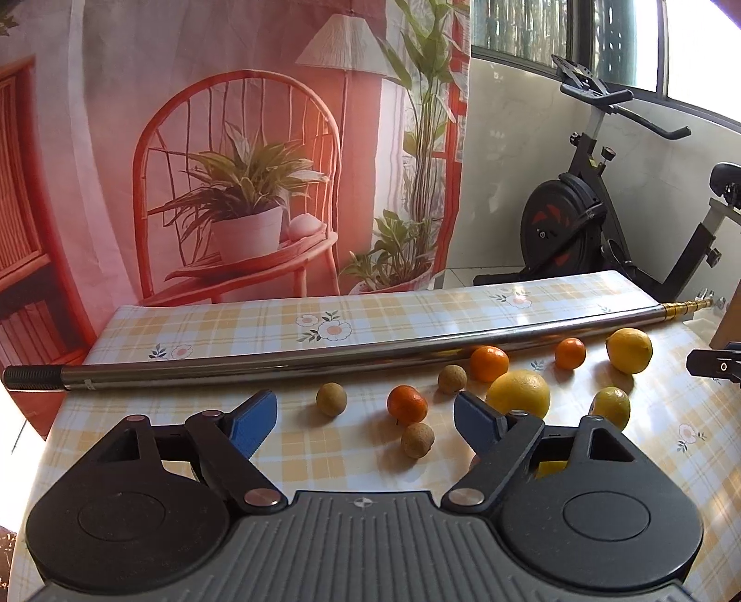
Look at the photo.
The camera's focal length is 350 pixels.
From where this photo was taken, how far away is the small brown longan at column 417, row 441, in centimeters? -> 25.6 cm
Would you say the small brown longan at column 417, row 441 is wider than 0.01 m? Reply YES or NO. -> YES
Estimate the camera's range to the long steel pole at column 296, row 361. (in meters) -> 0.322 m
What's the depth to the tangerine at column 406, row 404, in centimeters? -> 27.9 cm
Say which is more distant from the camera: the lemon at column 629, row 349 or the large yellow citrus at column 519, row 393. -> The lemon
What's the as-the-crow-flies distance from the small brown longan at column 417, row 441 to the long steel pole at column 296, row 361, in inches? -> 5.3 in
